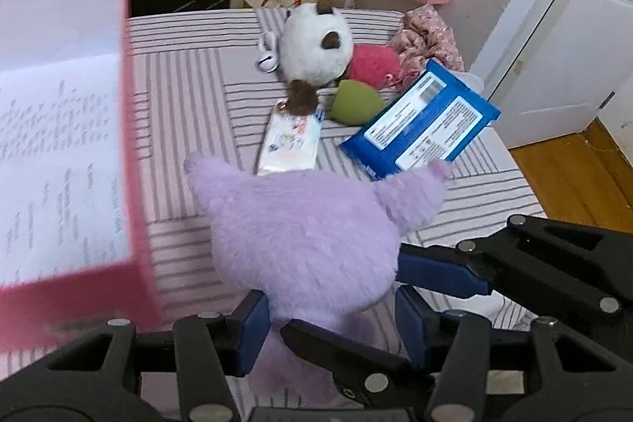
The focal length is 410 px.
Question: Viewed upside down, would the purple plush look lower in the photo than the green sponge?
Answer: No.

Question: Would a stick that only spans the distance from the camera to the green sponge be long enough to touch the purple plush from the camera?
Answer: Yes.

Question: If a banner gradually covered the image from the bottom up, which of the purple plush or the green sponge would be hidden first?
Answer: The purple plush.

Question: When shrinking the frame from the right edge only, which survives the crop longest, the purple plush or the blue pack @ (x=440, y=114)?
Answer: The purple plush.

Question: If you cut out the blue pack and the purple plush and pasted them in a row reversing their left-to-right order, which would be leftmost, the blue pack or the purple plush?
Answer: The blue pack.

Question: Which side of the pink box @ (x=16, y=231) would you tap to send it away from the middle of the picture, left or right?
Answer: Right.

